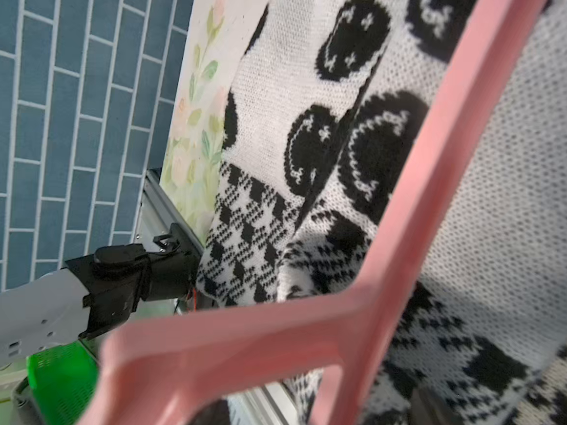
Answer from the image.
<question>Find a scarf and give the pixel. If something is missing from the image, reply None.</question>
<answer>(523, 157)</answer>
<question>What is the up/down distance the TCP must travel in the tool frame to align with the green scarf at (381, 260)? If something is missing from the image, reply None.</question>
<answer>None</answer>
